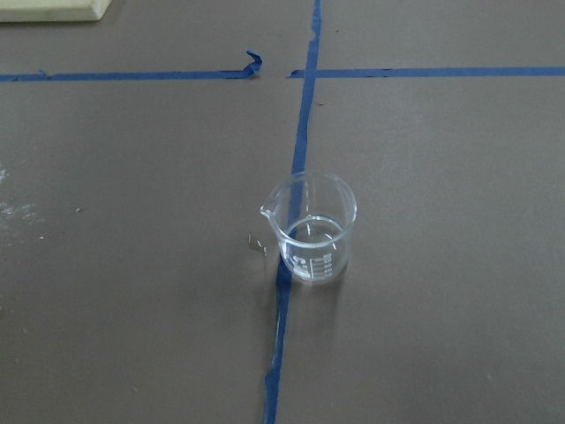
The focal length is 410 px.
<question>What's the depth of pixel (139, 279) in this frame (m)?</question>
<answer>Close to 0.285 m.</answer>
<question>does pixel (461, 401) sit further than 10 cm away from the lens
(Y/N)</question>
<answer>Y</answer>
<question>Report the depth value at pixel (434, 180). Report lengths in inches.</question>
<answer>Approximately 11.7 in.</answer>
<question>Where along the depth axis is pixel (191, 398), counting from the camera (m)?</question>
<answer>The depth is 0.242 m.</answer>
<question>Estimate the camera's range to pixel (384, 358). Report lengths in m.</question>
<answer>Roughly 0.241 m.</answer>
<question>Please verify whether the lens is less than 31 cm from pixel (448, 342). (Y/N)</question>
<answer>Y</answer>
